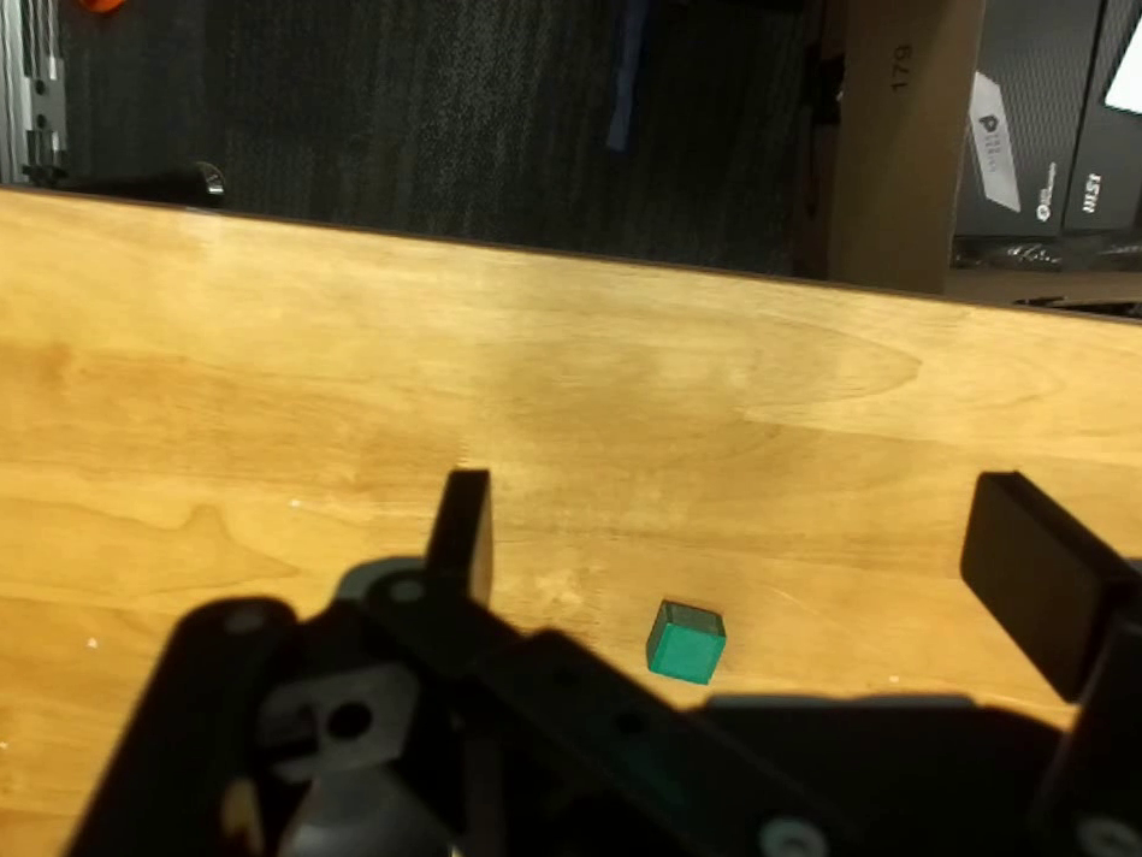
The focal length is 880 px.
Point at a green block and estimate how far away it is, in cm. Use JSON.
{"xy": [686, 639], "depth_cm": 47.7}
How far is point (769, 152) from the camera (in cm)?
114.6
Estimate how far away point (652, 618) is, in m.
0.502
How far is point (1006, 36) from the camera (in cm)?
94.2
